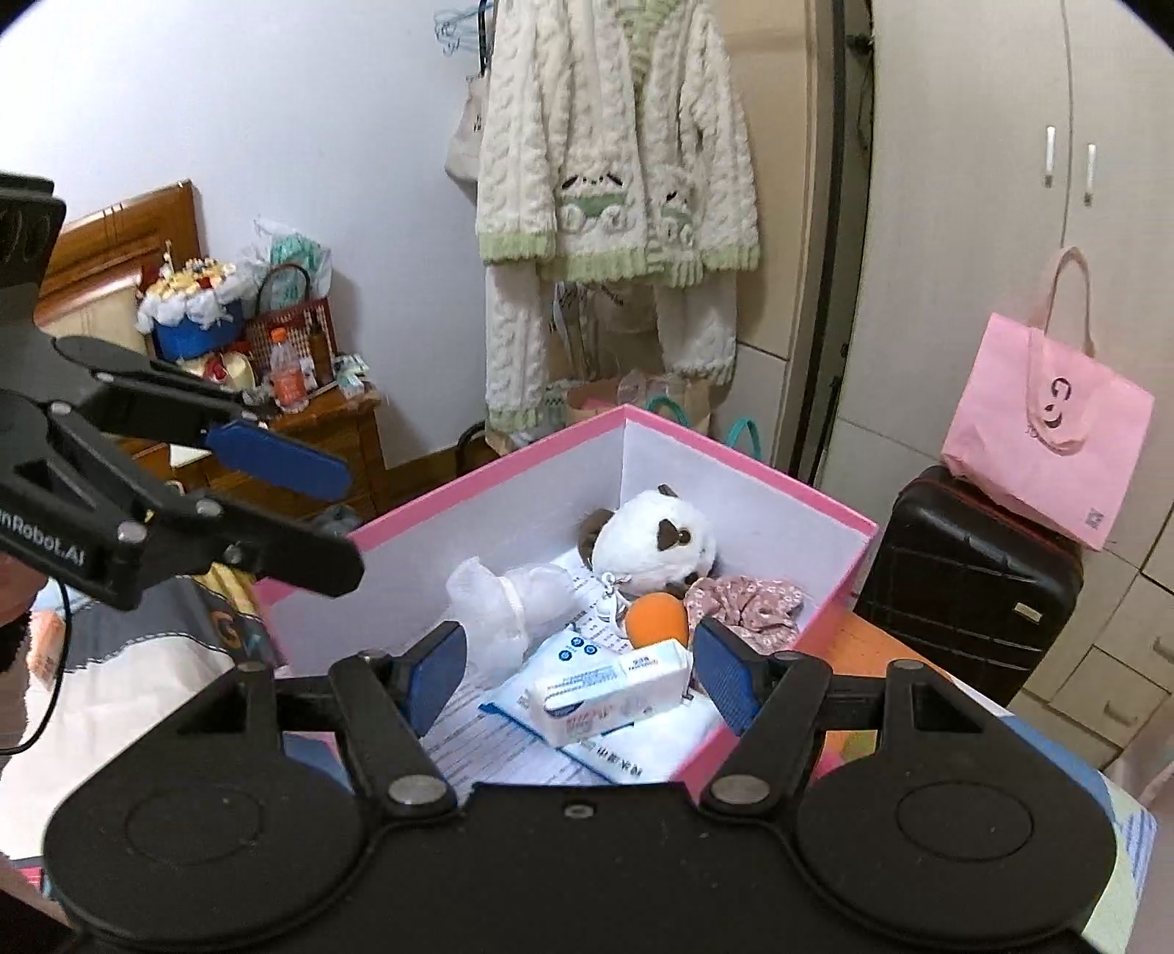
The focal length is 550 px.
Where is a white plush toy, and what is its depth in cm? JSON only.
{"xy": [658, 541], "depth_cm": 34.6}
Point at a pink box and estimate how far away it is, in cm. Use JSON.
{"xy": [515, 511], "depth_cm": 37.0}
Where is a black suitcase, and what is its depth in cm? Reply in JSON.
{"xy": [976, 588], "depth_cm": 66.2}
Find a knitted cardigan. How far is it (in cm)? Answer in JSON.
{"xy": [617, 170], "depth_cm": 79.7}
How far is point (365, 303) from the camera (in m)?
1.308
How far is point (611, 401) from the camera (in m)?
1.249
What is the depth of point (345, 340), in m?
1.325
